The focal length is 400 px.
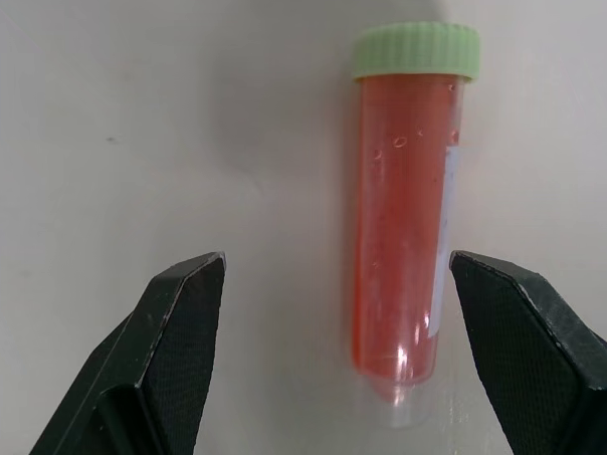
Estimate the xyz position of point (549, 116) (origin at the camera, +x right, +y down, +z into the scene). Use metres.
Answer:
(0.078, -0.035, 0.124)

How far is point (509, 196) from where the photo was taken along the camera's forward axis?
0.425 feet

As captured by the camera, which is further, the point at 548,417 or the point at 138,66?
the point at 138,66

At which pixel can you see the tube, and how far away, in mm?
(403, 240), 112 mm

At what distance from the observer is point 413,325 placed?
0.392ft

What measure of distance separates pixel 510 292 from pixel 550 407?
0.066 feet

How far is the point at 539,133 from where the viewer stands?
0.125 meters

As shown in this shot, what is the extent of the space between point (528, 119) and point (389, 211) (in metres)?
0.057

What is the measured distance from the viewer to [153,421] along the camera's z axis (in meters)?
0.061

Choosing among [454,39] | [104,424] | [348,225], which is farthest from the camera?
[348,225]

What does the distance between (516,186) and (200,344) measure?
11.0 cm

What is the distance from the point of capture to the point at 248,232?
131 millimetres

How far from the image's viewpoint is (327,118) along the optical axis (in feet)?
0.404

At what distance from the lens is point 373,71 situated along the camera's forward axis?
10.4 centimetres

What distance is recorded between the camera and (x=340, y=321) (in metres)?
0.138

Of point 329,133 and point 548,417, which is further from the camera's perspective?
point 329,133

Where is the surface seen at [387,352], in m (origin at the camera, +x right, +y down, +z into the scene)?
(0.026, 0.039, 0.123)

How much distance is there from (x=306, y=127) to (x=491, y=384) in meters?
0.086
